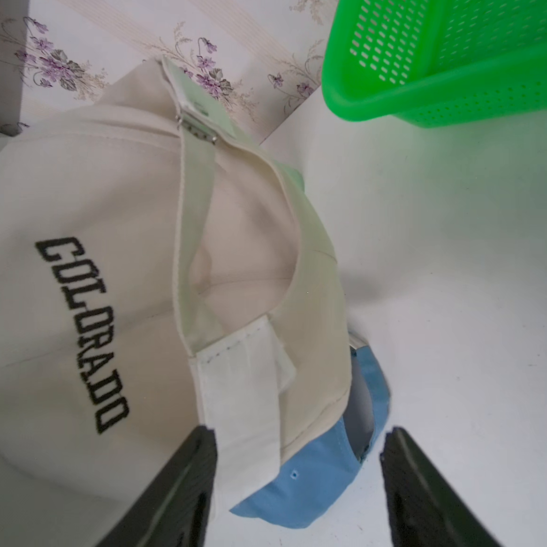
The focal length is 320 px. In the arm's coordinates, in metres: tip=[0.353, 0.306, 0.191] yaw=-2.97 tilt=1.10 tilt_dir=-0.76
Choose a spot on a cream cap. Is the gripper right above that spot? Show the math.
Cream cap: pixel (58, 203)
Where the gripper would land: (508, 411)
Gap right in the image: about -0.072 m
Gap up in the image: about 0.082 m
Image right, in the arm's axes = (cos(yaw), sin(yaw)) = (cos(-2.97), sin(-2.97)) = (-0.985, -0.171)
Image up, in the arm's axes = (-sin(yaw), cos(yaw)) = (0.171, -0.985)
Move = gap right * image right + gap up * image up = -0.072 * (-0.985, -0.171) + 0.082 * (0.171, -0.985) = (0.085, -0.068) m
Target = tip + move = (0.353, 0.306) + (0.085, -0.068) = (0.438, 0.238) m
Length of the move = sqrt(0.085^2 + (-0.068)^2) = 0.109 m
Lined up (within 0.02 m)? 0.109 >= 0.02, so no
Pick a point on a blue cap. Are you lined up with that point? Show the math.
Blue cap: pixel (302, 491)
Where the gripper would land: (508, 411)
Gap right in the image: about -0.127 m
Gap up in the image: about -0.058 m
Image right, in the arm's axes = (cos(yaw), sin(yaw)) = (cos(-2.97), sin(-2.97)) = (-0.985, -0.171)
Image up, in the arm's axes = (-sin(yaw), cos(yaw)) = (0.171, -0.985)
Move = gap right * image right + gap up * image up = -0.127 * (-0.985, -0.171) + (-0.058) * (0.171, -0.985) = (0.115, 0.079) m
Target = tip + move = (0.353, 0.306) + (0.115, 0.079) = (0.468, 0.385) m
Length of the move = sqrt(0.115^2 + 0.079^2) = 0.140 m
Lined up (within 0.02 m)? 0.140 >= 0.02, so no
